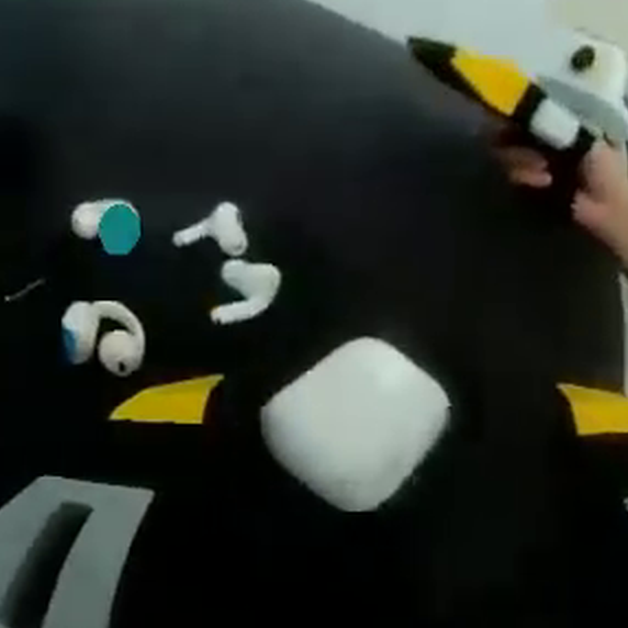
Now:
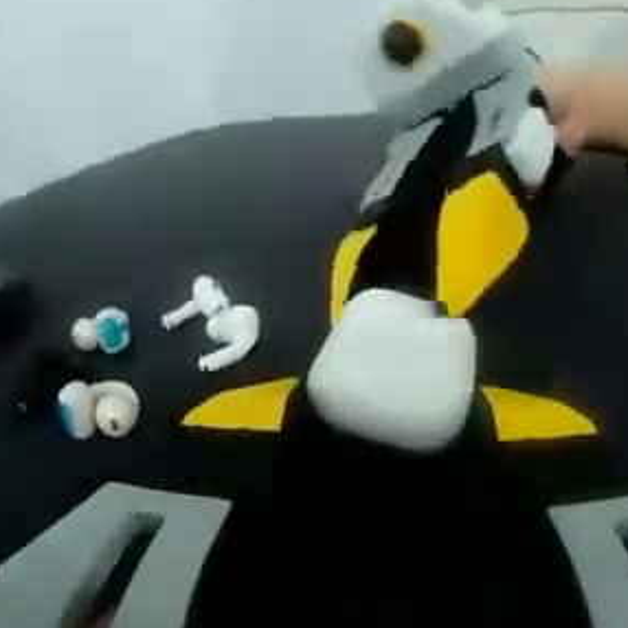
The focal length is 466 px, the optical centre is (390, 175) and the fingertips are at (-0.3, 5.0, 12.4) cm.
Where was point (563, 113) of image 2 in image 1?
[593, 191]
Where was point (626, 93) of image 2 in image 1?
out of view
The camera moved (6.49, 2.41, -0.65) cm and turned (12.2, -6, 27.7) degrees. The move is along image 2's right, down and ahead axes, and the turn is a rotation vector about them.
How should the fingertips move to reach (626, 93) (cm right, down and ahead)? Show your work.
Match in image 1: out of view, so can't triangulate
Depth ≈ 27.2 cm
Right of the camera ≈ 15.4 cm
Down from the camera ≈ -5.4 cm
Offset = (right, down, depth) − fingertips = (15.4, -5.4, 27.2) − (-0.3, 5.0, 12.4) = (15.7, -10.4, 14.8) cm
Between the fingers? no
